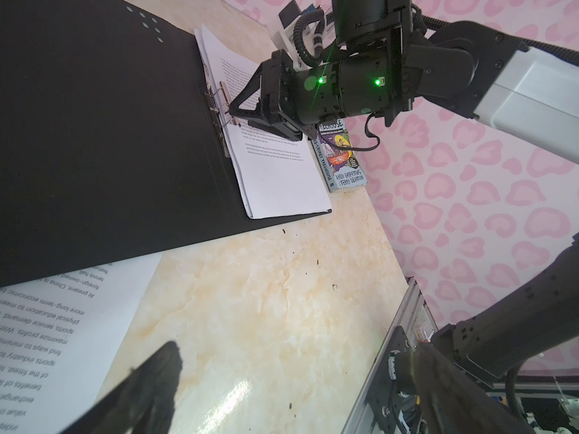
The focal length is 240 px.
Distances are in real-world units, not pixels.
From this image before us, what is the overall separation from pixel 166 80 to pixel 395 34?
0.895 ft

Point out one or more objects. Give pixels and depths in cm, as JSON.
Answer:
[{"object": "small colourful paperback book", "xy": [339, 157], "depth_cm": 56.2}]

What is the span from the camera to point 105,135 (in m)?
0.241

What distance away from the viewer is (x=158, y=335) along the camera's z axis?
0.705 feet

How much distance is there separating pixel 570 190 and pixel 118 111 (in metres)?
0.803

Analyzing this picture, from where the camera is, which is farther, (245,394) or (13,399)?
(245,394)

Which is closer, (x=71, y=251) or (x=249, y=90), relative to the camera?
(x=71, y=251)

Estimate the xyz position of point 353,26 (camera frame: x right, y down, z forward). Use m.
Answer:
(0.059, -0.164, 0.222)

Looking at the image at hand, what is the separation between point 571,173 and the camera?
1.609ft

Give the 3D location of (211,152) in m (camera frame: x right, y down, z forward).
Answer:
(-0.104, -0.081, 0.326)

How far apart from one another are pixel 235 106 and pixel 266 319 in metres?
0.260

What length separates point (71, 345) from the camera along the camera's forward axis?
0.176 meters

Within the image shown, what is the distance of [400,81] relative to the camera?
0.220 metres

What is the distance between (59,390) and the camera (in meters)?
0.165

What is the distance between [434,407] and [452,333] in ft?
1.192

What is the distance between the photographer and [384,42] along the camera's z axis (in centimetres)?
22.4

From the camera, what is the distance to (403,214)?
0.696 metres

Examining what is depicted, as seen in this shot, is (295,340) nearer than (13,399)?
No
